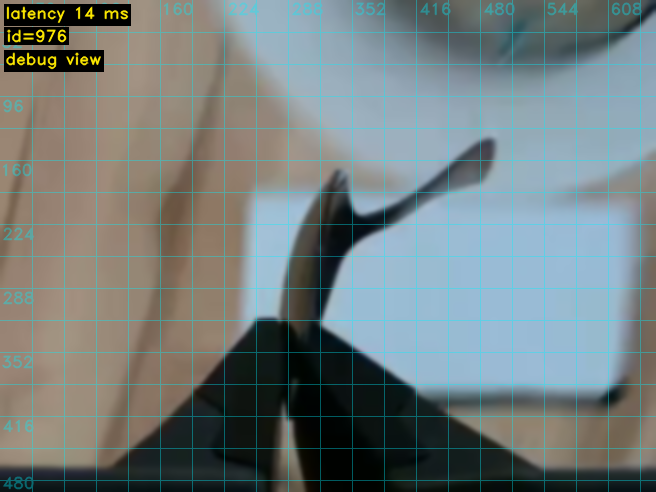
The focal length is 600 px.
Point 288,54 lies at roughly 31.4 cm from the camera.
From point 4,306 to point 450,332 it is 25.0 cm.
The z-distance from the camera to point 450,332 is 36.4 cm.
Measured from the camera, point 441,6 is 31.6 cm away.
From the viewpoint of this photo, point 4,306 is 28.7 cm away.
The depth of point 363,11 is 32.3 cm.
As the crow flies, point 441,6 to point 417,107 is 5.3 cm.
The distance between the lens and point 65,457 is 30.7 cm.
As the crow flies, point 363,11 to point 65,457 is 29.0 cm.
